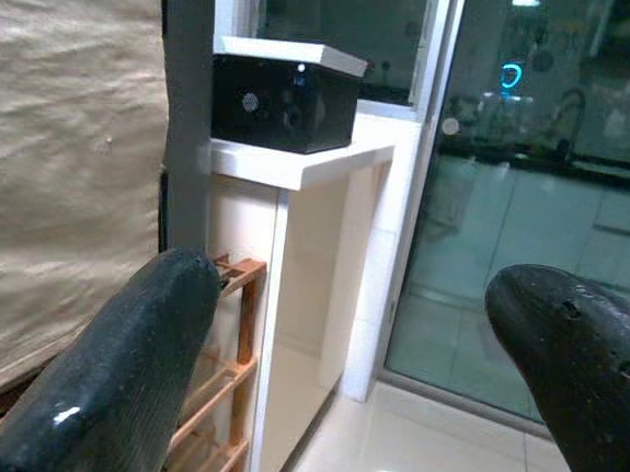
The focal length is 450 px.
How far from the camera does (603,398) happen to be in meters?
0.066

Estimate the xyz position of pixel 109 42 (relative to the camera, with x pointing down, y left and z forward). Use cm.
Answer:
(-15.3, 16.2, 34.7)

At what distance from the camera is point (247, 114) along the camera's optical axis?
71.7 centimetres

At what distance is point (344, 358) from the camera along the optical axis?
1.188 metres

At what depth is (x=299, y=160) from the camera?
0.650m

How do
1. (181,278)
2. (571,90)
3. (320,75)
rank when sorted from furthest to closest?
(571,90) > (320,75) > (181,278)

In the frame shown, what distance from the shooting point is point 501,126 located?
3.613 feet

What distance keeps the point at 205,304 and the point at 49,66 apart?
298 millimetres

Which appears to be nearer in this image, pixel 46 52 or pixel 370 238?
pixel 46 52

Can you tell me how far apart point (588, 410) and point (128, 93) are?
0.394 meters

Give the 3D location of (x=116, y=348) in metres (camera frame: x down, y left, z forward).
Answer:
(0.016, 0.028, 0.062)

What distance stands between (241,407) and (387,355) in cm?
71.6

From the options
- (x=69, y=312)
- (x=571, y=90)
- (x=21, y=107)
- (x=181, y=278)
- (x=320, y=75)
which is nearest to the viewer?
(x=181, y=278)

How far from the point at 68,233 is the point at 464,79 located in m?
1.009

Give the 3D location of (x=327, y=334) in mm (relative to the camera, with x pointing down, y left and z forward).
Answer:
(222, -27, 982)

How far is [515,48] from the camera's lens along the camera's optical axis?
41.14 inches

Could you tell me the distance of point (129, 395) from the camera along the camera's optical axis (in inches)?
2.38

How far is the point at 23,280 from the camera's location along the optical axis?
0.326 metres

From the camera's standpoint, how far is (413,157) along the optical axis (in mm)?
1034

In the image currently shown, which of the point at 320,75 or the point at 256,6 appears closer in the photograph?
the point at 320,75

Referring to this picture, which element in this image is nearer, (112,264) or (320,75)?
(112,264)

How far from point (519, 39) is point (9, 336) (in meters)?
1.147

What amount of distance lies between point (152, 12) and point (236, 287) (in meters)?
0.355
